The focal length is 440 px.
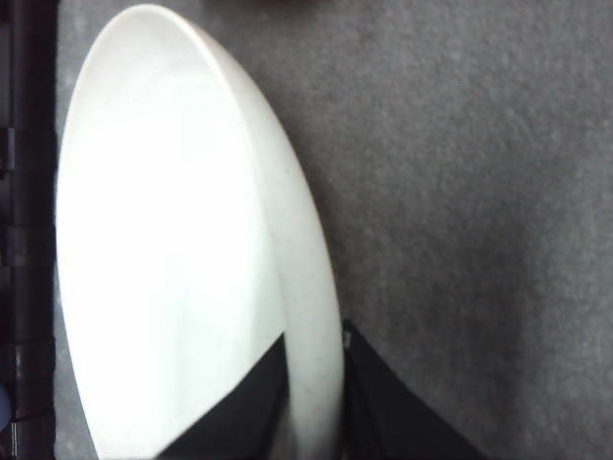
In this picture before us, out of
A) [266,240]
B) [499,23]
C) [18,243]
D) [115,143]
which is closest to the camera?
[499,23]

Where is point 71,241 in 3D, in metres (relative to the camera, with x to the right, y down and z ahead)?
(-0.117, 0.006, 0.227)

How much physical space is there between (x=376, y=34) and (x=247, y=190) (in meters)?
0.07

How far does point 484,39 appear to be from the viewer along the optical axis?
0.12 m

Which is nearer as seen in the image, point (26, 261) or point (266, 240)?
point (266, 240)

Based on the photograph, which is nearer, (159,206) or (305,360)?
(305,360)

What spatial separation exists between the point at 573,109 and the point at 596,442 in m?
0.09

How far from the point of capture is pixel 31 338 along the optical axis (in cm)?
27.6

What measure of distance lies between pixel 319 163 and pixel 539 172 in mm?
71

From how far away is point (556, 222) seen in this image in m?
0.12

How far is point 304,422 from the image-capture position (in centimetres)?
8.4

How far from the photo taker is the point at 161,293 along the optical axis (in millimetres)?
217

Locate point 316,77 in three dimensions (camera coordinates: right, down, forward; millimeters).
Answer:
(3, -54, 157)

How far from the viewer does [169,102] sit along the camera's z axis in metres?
0.18

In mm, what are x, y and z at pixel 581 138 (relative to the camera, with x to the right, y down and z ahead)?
(71, -24, 113)

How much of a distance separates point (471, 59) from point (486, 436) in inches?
4.38

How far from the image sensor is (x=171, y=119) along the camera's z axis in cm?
18.4

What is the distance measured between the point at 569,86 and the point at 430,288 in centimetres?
6.8

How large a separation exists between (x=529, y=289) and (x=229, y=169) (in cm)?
11.0

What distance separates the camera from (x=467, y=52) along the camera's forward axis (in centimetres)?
12.7

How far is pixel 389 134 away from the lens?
0.14m

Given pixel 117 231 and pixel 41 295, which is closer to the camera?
pixel 117 231

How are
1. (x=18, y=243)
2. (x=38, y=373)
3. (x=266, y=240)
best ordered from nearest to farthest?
(x=266, y=240) < (x=18, y=243) < (x=38, y=373)
